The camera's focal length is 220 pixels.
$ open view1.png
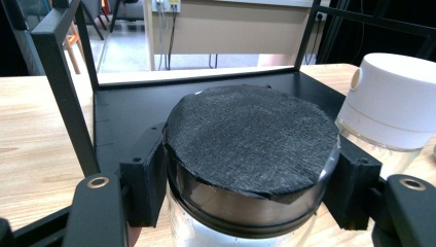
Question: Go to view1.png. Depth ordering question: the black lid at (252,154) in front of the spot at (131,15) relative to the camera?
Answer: yep

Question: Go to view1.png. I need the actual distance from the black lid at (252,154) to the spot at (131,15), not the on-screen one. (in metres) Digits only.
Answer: 3.44

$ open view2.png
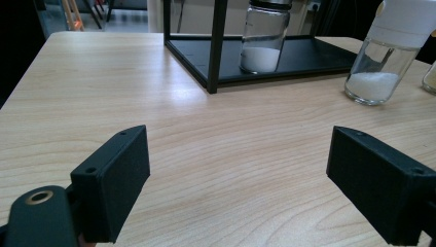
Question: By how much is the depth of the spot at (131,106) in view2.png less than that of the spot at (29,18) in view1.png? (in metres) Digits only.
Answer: 0.86

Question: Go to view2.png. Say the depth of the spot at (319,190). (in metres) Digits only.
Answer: 0.17

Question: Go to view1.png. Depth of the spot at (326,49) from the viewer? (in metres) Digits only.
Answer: 1.34

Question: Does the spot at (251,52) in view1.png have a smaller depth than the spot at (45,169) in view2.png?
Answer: nope

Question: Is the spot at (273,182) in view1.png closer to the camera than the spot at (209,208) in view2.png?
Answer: yep

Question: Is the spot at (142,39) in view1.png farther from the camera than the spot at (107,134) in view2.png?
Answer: yep

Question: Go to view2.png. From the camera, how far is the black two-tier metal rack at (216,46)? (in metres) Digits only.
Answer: 0.24

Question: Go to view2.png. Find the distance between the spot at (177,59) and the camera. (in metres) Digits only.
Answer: 0.36

